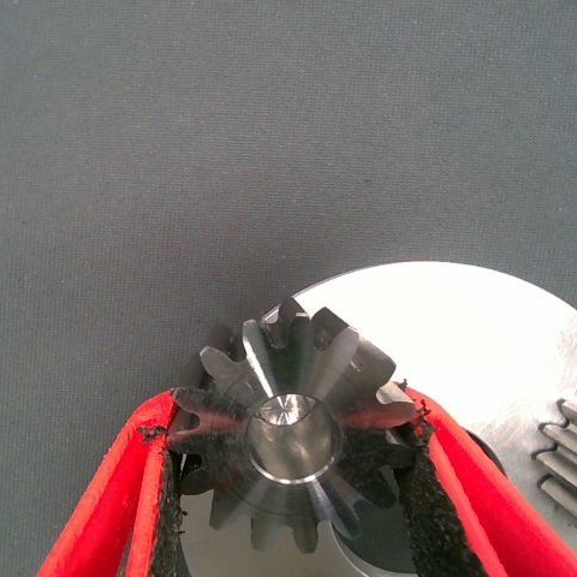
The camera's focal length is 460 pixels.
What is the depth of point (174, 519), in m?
0.072
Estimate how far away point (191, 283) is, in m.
0.135
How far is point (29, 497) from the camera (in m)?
0.142
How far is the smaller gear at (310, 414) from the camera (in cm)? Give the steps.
True size ≈ 3.8 cm
Edges: (212, 504), (381, 351)
Size in the image = √((381 − 212)² + (504 − 351)²) = 228 px
Depth = focal length × true size / size in the image = 460 × 3.8 / 228 = 7.7 cm
